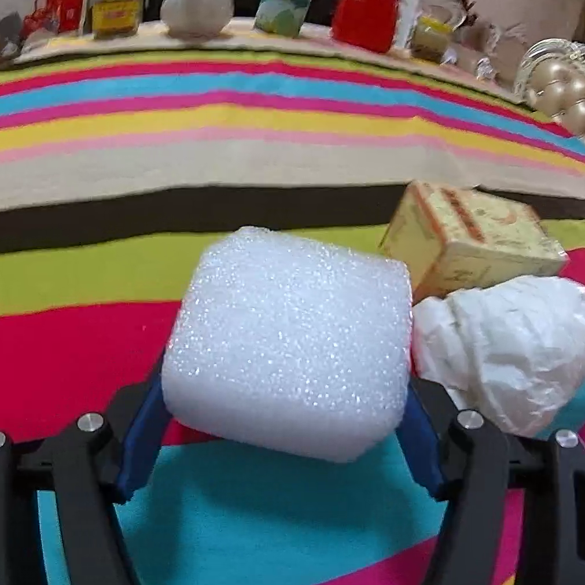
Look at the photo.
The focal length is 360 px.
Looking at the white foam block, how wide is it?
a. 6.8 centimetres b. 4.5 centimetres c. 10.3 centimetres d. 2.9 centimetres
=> a
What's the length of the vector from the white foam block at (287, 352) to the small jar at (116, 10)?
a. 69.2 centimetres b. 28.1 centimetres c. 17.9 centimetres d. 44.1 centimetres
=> a
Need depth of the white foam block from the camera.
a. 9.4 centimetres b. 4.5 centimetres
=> a
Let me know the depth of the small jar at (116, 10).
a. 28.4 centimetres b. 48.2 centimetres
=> b
